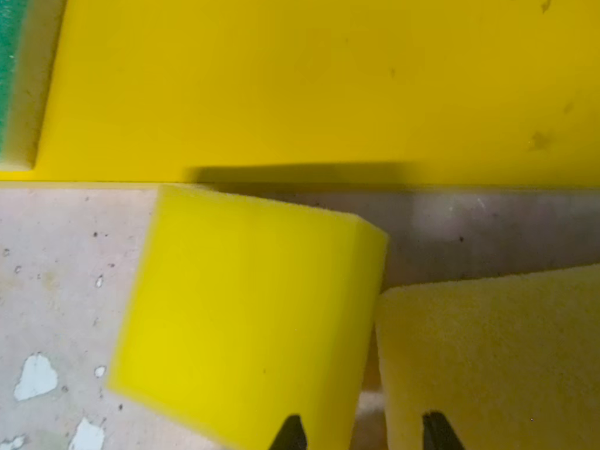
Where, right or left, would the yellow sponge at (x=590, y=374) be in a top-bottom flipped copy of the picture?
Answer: right
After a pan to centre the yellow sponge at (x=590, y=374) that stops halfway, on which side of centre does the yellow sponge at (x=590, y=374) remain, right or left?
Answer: right
